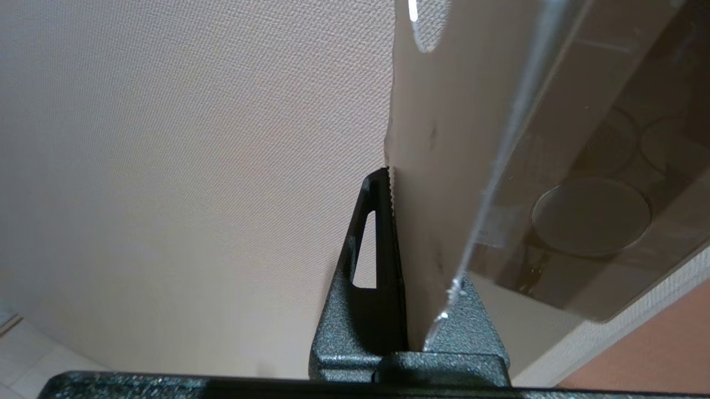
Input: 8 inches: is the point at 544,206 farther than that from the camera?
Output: no
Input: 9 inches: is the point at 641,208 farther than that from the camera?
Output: no
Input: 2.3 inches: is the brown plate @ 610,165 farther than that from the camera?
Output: yes
